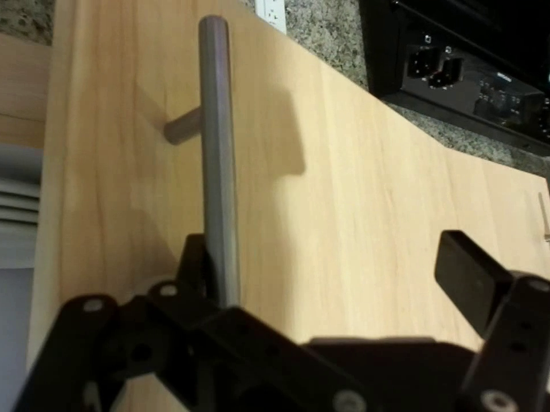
[request] which is deeper pixel (130,356) or pixel (34,84)
[reply] pixel (34,84)
[request] the camera and pixel (358,80) more than 430 millimeters apart? Return a boolean.
[reply] true
[request] Compared with pixel (521,114), is pixel (61,312) closer to the camera? Return a boolean.
[reply] true
[request] When you look at this photo, can you tell me which of the two, pixel (9,85) or pixel (530,348), is positioned farther away from the camera that took it?
[reply] pixel (9,85)
